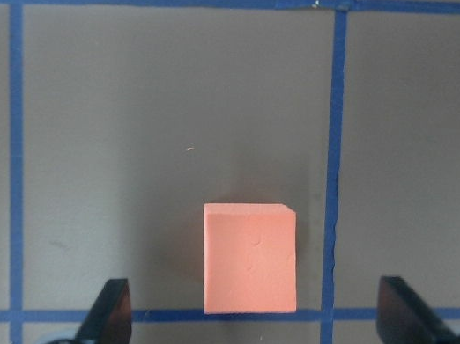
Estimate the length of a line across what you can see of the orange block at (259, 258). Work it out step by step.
Actual size ≈ 5.7 cm
Edges: (204, 258), (294, 258)
Apparent size = 294 - 204 = 90 px
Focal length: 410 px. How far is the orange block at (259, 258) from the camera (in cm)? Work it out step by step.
Distance = focal length × actual size / apparent size = 410 × 5.7 / 90 = 26.0 cm
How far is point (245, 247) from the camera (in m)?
0.261
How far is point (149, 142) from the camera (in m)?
0.315
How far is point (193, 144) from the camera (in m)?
0.316
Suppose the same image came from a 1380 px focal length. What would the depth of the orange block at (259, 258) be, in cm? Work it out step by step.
Distance = focal length × actual size / apparent size = 1380 × 5.7 / 90 = 87.4 cm
